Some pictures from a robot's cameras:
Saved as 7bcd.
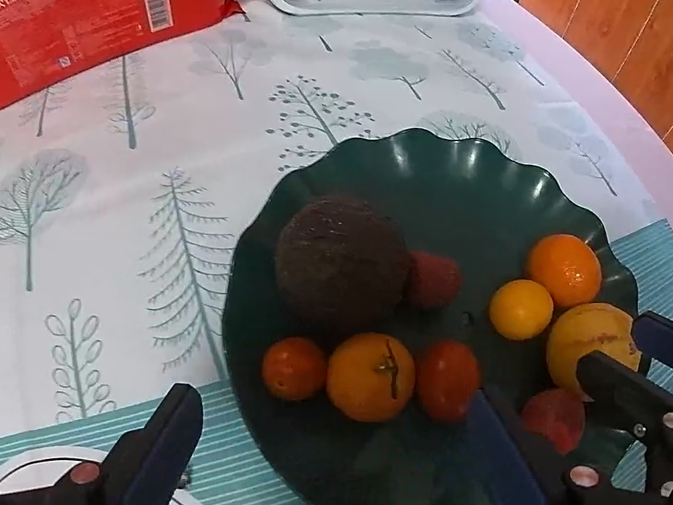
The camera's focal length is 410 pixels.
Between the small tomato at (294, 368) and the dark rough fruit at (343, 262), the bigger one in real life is the dark rough fruit.
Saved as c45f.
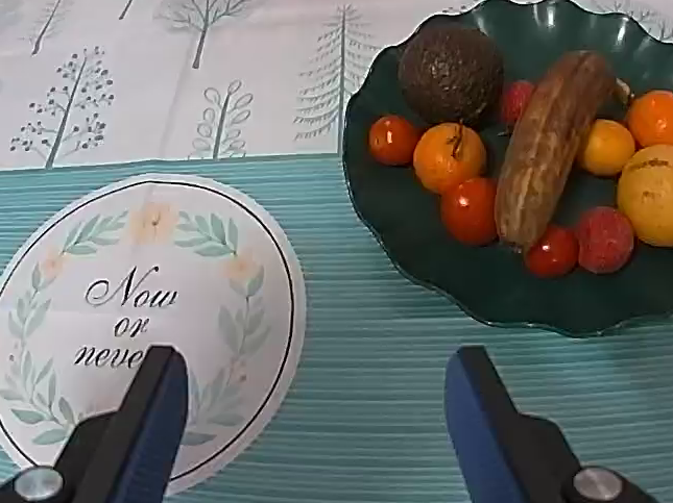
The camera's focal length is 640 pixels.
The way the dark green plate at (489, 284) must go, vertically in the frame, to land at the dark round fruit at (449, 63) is up.
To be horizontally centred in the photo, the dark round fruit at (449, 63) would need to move left.
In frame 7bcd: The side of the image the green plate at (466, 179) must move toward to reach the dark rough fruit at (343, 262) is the left.
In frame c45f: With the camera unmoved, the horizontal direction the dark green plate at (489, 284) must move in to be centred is left.
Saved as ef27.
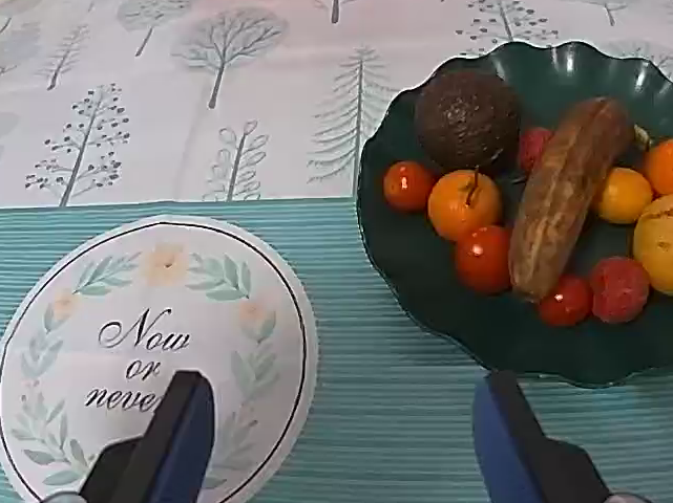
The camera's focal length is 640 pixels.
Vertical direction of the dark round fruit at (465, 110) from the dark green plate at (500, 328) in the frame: up
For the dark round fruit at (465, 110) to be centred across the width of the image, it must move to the left.
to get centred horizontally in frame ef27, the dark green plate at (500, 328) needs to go left.
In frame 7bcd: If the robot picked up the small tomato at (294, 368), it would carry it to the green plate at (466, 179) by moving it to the right in the frame.
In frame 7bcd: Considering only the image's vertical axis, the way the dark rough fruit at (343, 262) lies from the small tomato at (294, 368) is up.
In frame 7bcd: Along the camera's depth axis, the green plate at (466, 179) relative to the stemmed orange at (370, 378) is farther.
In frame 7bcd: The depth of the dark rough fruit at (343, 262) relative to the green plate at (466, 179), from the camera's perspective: closer.
